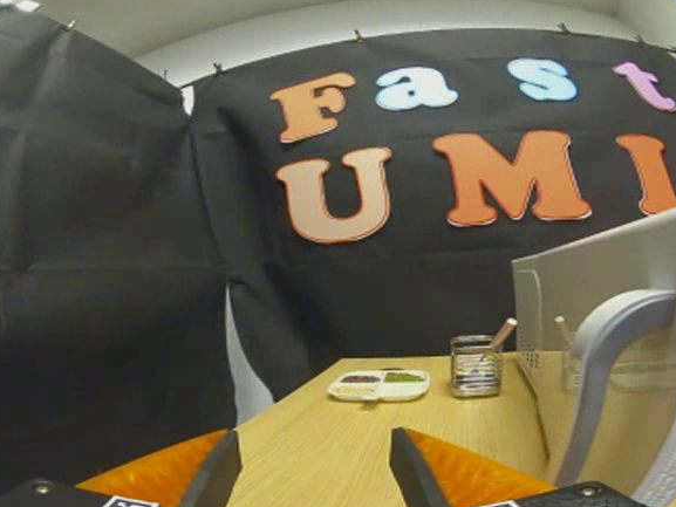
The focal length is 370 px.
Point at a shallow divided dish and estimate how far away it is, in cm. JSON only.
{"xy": [379, 383], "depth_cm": 62.5}
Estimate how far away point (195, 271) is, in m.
1.05
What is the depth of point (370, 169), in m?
0.97
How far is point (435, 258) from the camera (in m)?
0.91
